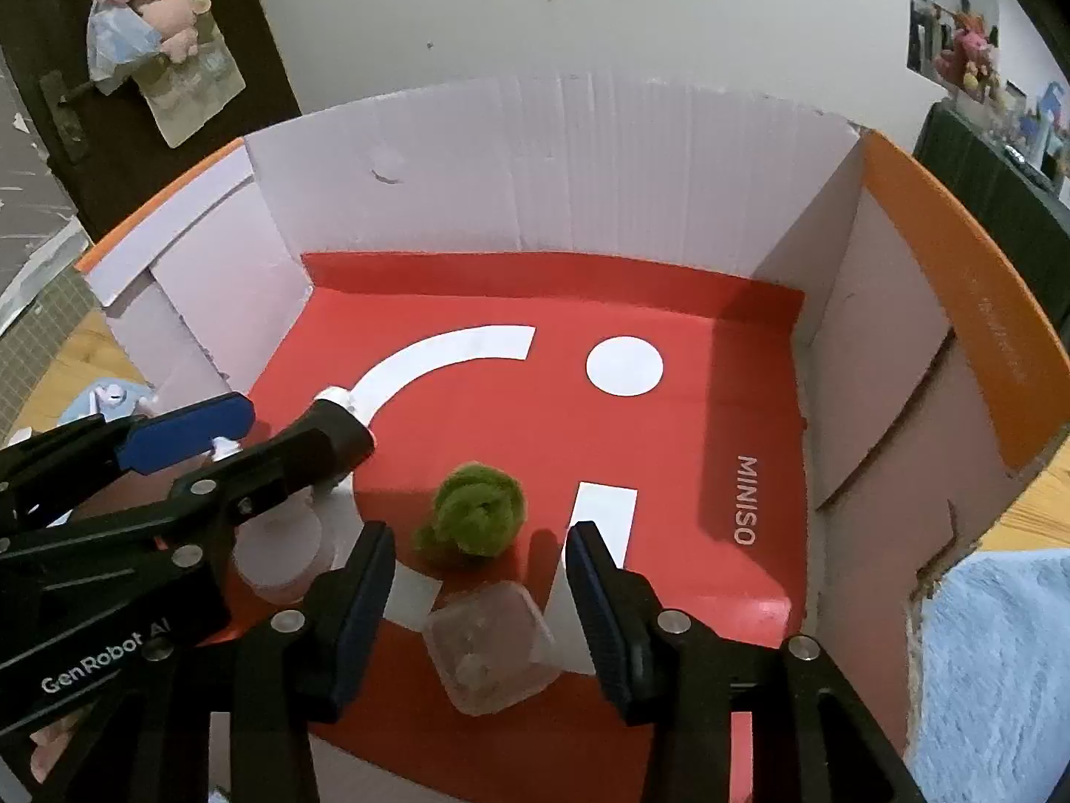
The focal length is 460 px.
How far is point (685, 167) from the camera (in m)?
0.139
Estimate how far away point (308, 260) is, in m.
0.238
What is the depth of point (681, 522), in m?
0.139
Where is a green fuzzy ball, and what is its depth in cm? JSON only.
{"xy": [474, 511], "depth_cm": 12.7}
